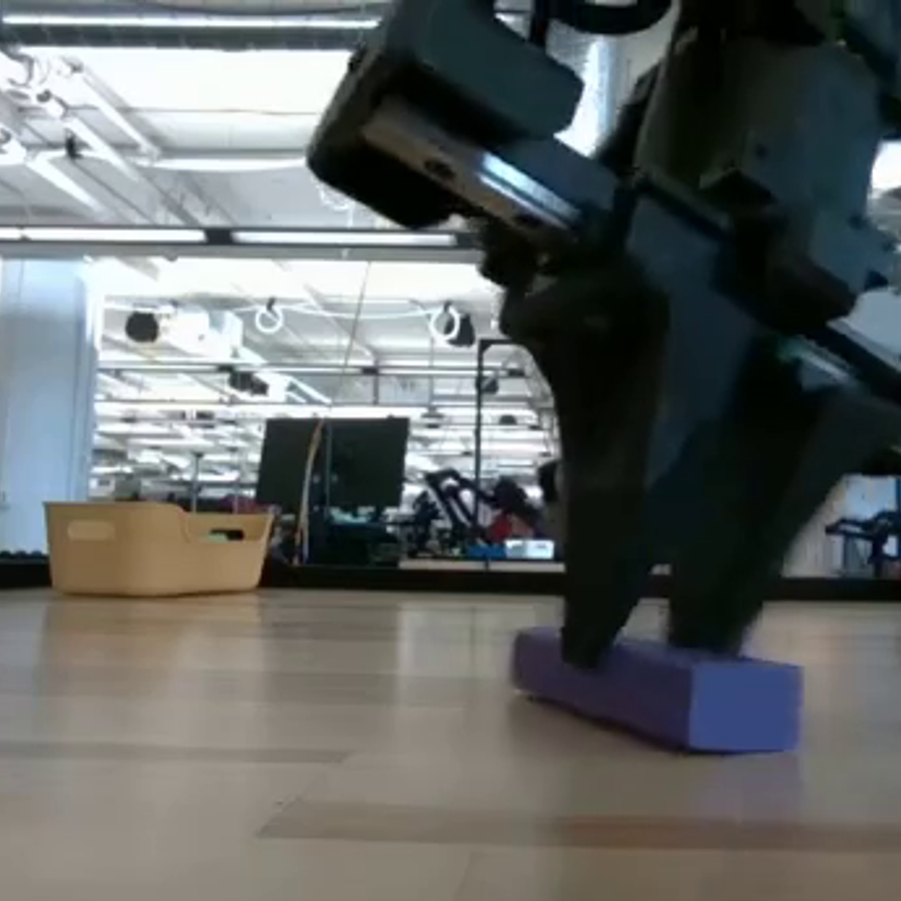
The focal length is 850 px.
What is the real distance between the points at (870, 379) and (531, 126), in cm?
11.3
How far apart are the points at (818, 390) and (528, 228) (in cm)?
7.6
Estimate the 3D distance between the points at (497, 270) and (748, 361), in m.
0.078
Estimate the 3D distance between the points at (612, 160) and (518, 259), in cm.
4.0
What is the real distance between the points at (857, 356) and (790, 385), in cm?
1.7
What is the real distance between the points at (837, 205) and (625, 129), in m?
0.063
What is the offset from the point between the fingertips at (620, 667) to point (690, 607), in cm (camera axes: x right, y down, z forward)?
1.5, -1.3, 0.2
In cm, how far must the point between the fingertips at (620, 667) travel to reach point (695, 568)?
2.8
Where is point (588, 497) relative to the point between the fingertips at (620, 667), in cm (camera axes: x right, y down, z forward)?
-0.7, -3.7, -0.7
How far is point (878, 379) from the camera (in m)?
0.209
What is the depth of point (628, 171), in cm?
21.3
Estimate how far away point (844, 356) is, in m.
0.202
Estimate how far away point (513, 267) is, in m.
0.239
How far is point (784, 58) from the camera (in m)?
0.181
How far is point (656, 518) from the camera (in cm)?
16.8
